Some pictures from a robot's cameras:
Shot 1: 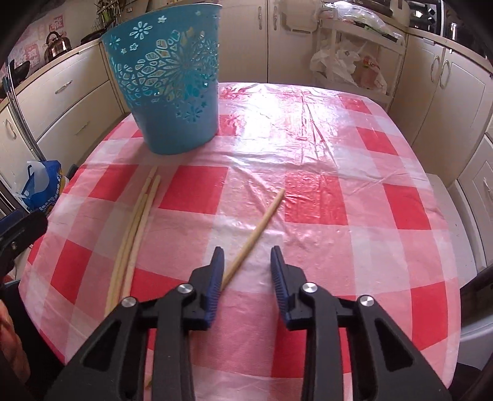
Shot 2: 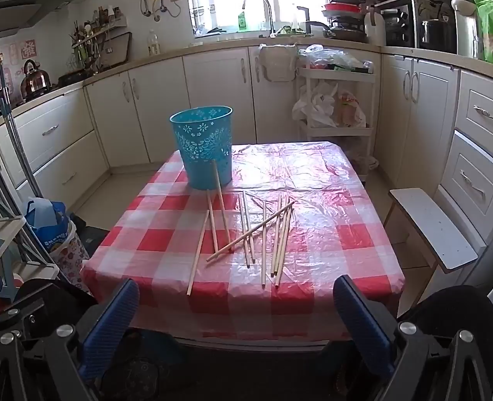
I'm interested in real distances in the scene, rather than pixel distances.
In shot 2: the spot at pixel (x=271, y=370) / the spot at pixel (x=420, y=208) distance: 685 millimetres
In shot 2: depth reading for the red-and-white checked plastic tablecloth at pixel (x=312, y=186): 488 millimetres
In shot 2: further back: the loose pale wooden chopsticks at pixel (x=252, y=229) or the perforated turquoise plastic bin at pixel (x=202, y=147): the perforated turquoise plastic bin
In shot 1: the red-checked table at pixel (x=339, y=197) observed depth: 156 millimetres
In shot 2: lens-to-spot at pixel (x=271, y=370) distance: 532 millimetres
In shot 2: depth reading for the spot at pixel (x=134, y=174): 1578 millimetres
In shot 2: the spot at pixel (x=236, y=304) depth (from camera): 285 millimetres
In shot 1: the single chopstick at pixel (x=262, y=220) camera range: 147 millimetres
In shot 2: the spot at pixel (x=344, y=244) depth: 342 millimetres
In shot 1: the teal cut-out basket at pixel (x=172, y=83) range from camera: 131 millimetres
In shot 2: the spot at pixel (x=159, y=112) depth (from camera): 1336 millimetres
